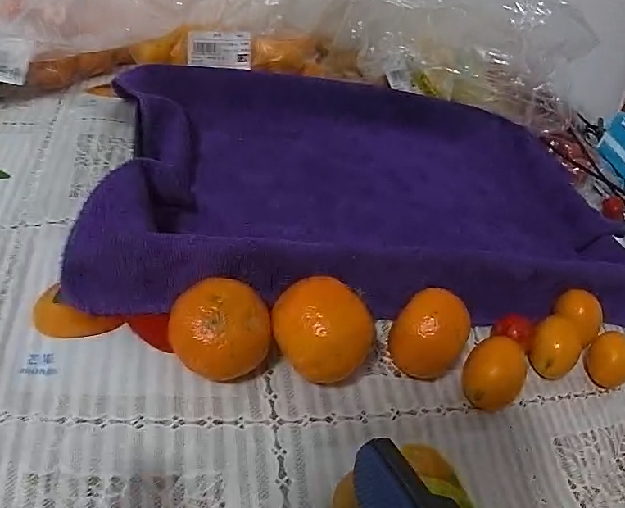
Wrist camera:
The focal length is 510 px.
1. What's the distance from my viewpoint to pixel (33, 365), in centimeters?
18
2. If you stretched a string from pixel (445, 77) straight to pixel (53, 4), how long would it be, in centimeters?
33
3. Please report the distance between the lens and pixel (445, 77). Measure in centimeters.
42
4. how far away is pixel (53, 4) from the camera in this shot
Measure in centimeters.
30
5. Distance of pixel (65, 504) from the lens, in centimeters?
14
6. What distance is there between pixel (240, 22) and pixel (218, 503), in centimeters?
38
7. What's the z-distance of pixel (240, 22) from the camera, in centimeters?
40
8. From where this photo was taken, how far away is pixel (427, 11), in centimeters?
39
